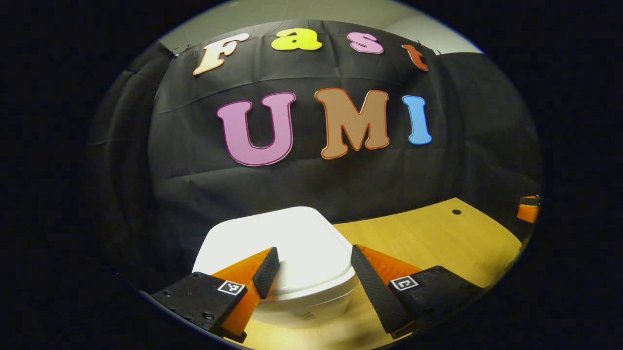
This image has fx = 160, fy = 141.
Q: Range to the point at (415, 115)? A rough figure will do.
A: 54 cm
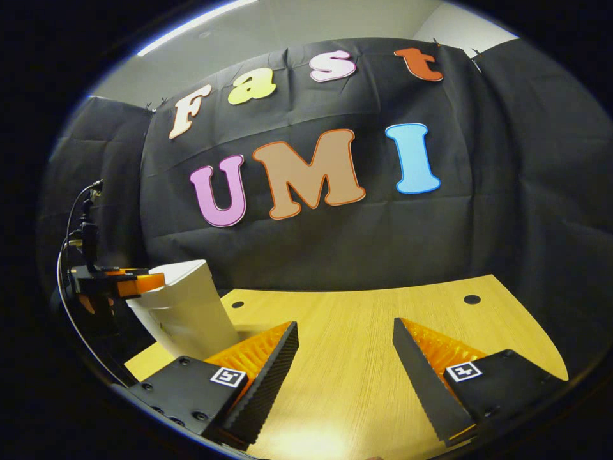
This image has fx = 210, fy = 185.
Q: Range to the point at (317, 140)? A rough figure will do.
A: 66 cm
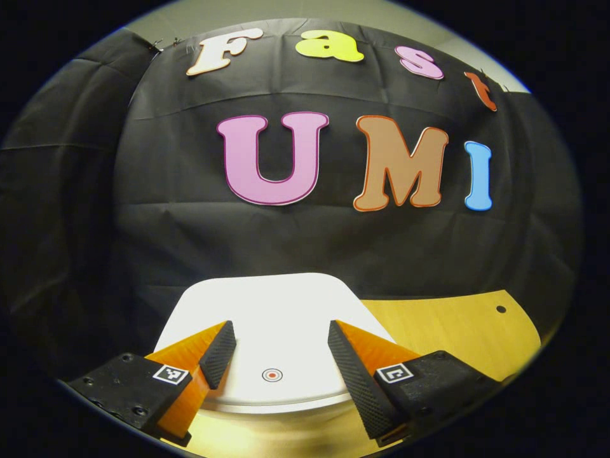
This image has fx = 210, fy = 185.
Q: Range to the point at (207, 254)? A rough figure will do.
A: 60 cm
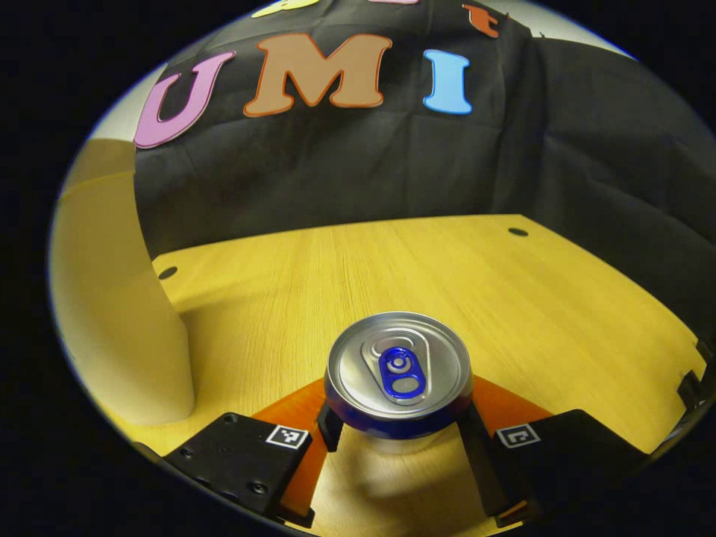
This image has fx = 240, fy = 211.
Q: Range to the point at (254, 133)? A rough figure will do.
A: 43 cm
